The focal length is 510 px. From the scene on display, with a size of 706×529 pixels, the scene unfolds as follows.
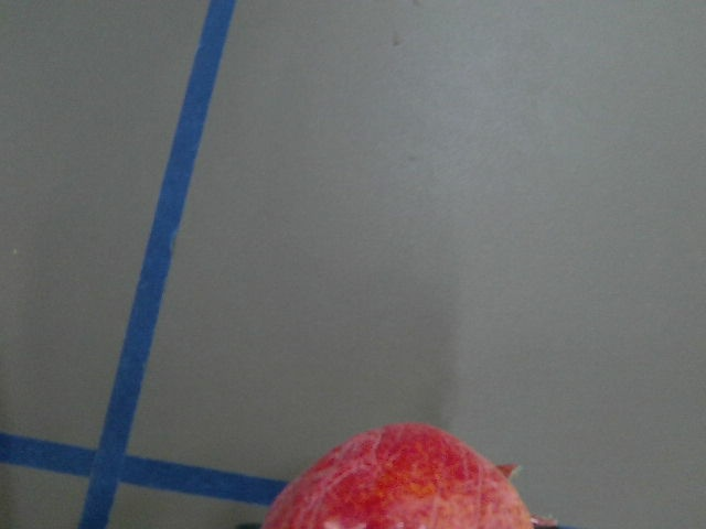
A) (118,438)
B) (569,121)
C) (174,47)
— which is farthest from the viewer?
(569,121)

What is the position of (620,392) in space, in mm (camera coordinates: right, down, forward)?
(113, 55, 215)

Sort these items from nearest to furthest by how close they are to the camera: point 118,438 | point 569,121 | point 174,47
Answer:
point 118,438
point 174,47
point 569,121

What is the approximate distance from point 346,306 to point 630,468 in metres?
0.137

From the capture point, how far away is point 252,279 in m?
0.200

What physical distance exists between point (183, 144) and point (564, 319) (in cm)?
17.2

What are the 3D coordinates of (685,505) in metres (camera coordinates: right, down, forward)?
(0.140, 0.103, 0.213)

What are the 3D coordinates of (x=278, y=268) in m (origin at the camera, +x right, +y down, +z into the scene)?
(-0.030, 0.002, 0.202)

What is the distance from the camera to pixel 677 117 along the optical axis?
23.6cm

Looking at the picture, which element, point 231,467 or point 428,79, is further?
point 428,79

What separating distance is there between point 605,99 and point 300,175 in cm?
14.4

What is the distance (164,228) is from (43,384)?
71mm

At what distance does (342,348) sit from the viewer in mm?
201

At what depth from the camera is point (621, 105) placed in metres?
0.233

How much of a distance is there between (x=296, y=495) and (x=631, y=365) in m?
0.157

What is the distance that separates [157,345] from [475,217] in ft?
0.452

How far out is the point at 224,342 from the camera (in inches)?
7.70

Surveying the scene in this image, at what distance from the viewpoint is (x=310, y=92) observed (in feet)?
0.698

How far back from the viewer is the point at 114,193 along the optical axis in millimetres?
197

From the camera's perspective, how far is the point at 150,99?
20.3 cm

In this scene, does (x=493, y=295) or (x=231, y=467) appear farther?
(x=493, y=295)

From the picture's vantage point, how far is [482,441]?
204 mm
